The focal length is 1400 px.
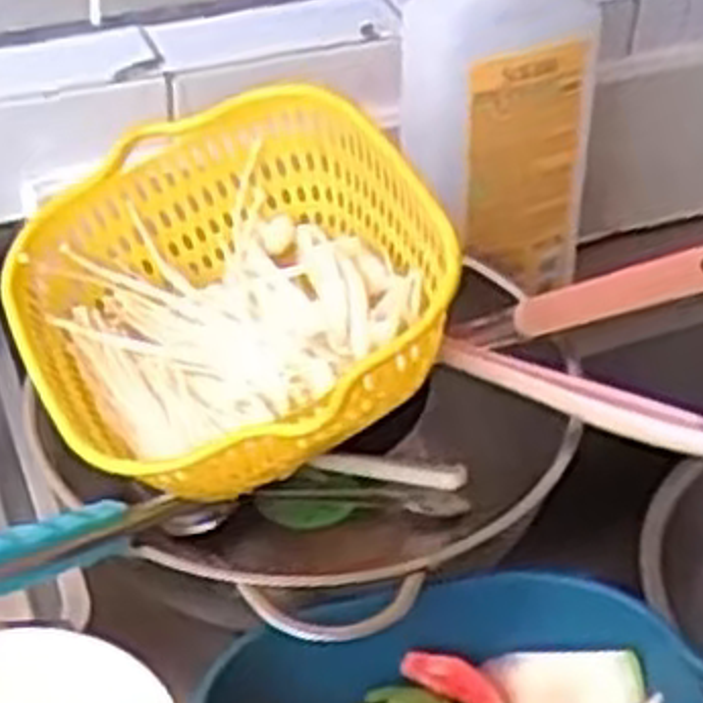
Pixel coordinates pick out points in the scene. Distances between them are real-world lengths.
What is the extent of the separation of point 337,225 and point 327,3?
0.651ft

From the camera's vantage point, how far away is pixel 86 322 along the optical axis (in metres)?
0.689

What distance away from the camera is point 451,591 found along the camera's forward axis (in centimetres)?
62.8

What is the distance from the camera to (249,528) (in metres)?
0.740

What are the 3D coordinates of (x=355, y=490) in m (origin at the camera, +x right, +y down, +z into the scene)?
(0.002, 0.074, 0.747)

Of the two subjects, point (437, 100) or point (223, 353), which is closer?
point (223, 353)

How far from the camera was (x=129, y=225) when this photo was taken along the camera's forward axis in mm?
719

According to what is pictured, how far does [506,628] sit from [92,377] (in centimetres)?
22.9

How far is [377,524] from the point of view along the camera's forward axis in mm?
750

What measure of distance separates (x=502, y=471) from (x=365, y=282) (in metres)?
0.137

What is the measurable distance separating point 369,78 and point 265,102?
0.140m

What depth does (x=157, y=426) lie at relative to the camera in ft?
2.121

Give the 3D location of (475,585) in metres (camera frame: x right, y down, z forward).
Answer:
(0.056, 0.106, 0.630)

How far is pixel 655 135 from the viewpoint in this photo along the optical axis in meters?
0.938

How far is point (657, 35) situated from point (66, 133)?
37.8cm

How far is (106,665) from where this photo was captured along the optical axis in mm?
597

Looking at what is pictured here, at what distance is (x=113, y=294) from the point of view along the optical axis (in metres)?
0.714

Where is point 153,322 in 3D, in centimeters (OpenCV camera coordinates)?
(-9.9, -1.4, 70.2)

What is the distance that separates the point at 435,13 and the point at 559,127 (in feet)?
0.305
